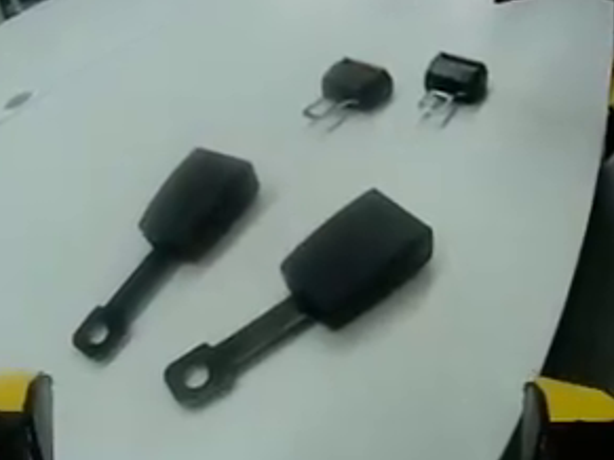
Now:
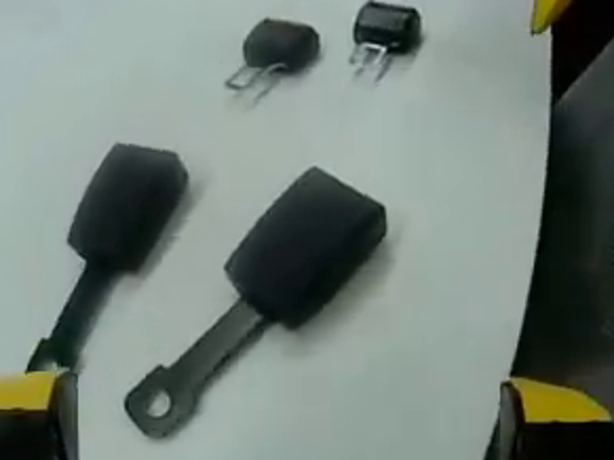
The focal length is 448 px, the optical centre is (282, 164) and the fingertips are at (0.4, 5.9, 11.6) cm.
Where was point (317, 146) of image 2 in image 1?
[379, 173]
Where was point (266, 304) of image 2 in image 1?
[313, 304]
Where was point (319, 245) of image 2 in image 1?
[368, 258]
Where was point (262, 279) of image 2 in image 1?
[312, 281]
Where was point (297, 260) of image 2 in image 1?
[346, 268]
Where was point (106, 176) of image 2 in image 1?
[183, 174]
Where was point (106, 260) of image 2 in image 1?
[171, 247]
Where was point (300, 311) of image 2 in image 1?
[343, 313]
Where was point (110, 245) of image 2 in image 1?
[178, 235]
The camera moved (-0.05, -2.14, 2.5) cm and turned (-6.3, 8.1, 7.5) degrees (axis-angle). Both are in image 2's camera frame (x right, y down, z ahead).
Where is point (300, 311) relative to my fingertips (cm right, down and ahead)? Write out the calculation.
Same point in image 1: (343, 313)
Lens distortion: small
With the camera's turn undone = (343, 313) rotated by (6.3, -8.1, -7.5) degrees = (294, 254)
Shift in y = 254 - 311 = -57 px
Pixels from centre = 254 - 164 = 90 px
Depth = (focal length × move down - pixels from centre × move ahead) / shift = (448 × (-2.14) - 90 × 2.5) / (-57) = (-958.72 - 225) / (-57) = -1183.72 / (-57) = 20.8 cm
Right of the camera ≈ 0.9 cm
Down from the camera ≈ 7.1 cm
Offset = (right, down, depth) - fingertips = (0.9, 7.1, 20.8) - (0.4, 5.9, 11.6) = (0.5, 1.2, 9.2) cm
If I closed now, would that point be between the fingertips? no
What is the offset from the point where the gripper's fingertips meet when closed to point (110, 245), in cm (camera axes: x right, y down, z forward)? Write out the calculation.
Same point in image 1: (178, 235)
Lens distortion: too large to triangulate
Estimated depth ≈ 22.6 cm
Right of the camera ≈ -9.3 cm
Down from the camera ≈ 4.4 cm
Offset = (right, down, depth) - fingertips = (-9.3, 4.4, 22.6) - (0.4, 5.9, 11.6) = (-9.7, -1.5, 11.0) cm
If I closed now, would that point be between the fingertips? no
